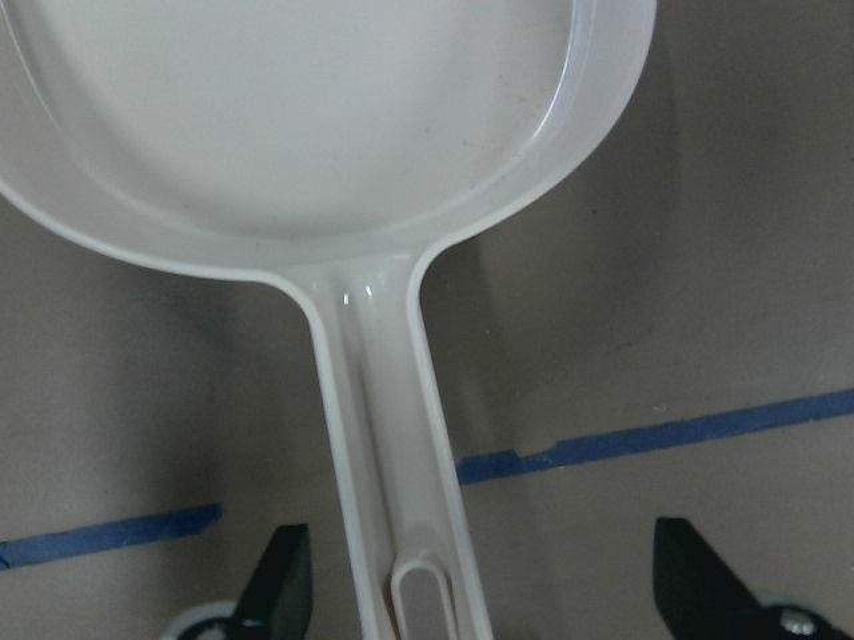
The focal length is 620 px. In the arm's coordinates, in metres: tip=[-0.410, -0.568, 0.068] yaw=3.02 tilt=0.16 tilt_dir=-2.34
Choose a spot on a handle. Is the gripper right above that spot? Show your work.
Handle: pixel (386, 439)
Spot straight below the gripper: (477, 540)
Offset right in the image ≈ -0.023 m
Offset up in the image ≈ 0.027 m
Image right, in the arm's axes = (cos(yaw), sin(yaw)) = (cos(3.02), sin(3.02)) = (-0.993, 0.121)
Image up, in the arm's axes = (-sin(yaw), cos(yaw)) = (-0.121, -0.993)
Move = offset right · image right + offset up · image up = -0.023 · (-0.993, 0.121) + 0.027 · (-0.121, -0.993) = (0.020, -0.030) m
New position = tip + move = (-0.410, -0.568) + (0.020, -0.030) = (-0.390, -0.598) m
Distance to move = √(0.020² + (-0.030)²) = 0.036 m
Lined up (within 0.02 m)? 0.036 ≥ 0.02, so no
